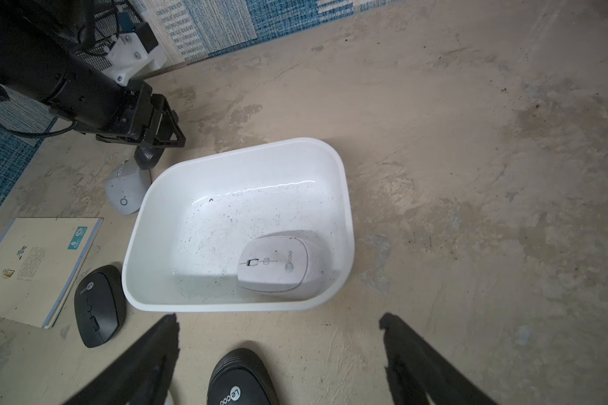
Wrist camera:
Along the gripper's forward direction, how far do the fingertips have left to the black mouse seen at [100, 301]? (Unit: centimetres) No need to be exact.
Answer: 14 centimetres
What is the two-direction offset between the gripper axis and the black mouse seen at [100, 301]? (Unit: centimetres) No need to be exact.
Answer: Left 23 centimetres and down 15 centimetres
